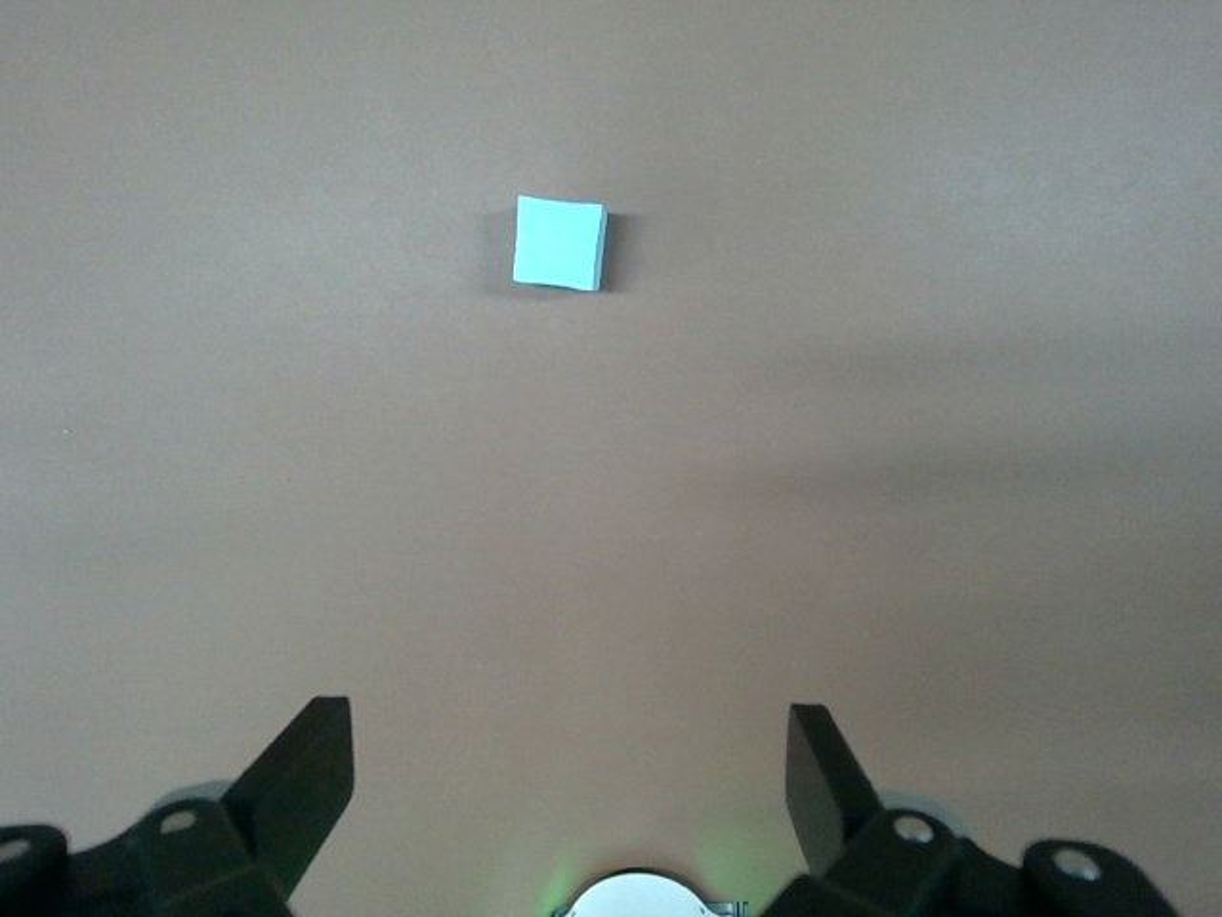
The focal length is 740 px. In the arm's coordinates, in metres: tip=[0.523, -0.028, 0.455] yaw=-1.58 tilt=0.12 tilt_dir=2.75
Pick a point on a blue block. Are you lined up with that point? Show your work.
Blue block: at (558, 241)
Spot straight below the gripper: (628, 433)
Error right in the picture ~ -0.047 m
Error up in the picture ~ 0.149 m
Picture right, in the arm's axes = (cos(yaw), sin(yaw)) = (cos(-1.58), sin(-1.58)) = (-0.009, -1.000)
Picture up, in the arm's axes = (-sin(yaw), cos(yaw)) = (1.000, -0.009)
Move = error right * picture right + error up * picture up = -0.047 * (-0.009, -1.000) + 0.149 * (1.000, -0.009) = (0.149, 0.046) m
New position = tip + move = (0.523, -0.028) + (0.149, 0.046) = (0.672, 0.018) m
Length of the move = sqrt(0.149**2 + 0.046**2) = 0.156 m
Lined up (within 0.02 m)? 0.156 >= 0.02, so no
